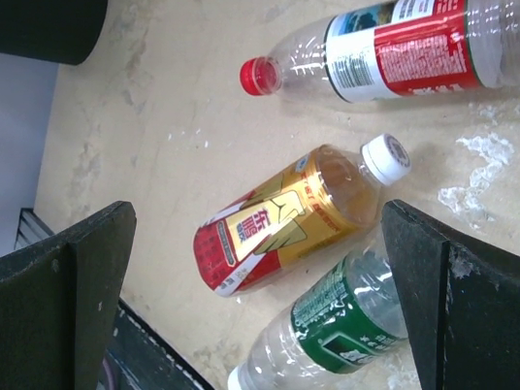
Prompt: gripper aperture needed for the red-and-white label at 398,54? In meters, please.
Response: 0.056

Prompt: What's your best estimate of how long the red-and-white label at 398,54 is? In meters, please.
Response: 0.085

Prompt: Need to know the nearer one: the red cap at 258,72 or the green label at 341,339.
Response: green label

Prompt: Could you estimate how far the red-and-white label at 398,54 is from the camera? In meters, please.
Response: 0.242

